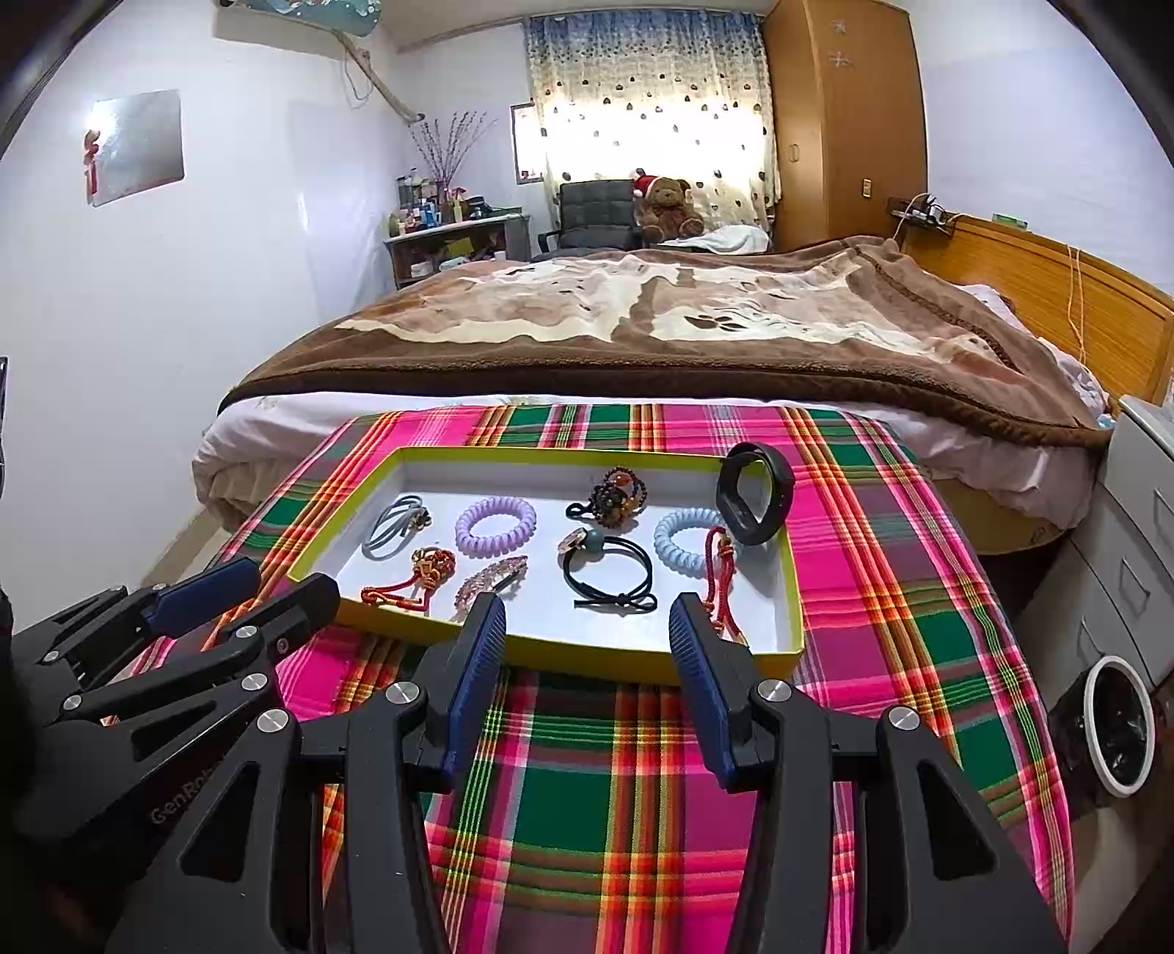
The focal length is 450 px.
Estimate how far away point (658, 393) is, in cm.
53.6
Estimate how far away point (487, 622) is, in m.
0.105
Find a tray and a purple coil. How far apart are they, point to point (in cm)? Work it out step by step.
Tray: at (536, 468), depth ~ 31.8 cm
Purple coil: at (470, 544), depth ~ 27.3 cm
Difference across the image ~ 6.1 cm
Depth difference = 31.8 - 27.3 = 4.5 cm
Straight-line distance = sqrt(difference across the image**2 + depth difference**2) = sqrt(6.1**2 + 4.5**2) = 7.6 cm
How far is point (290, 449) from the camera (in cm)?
58.3
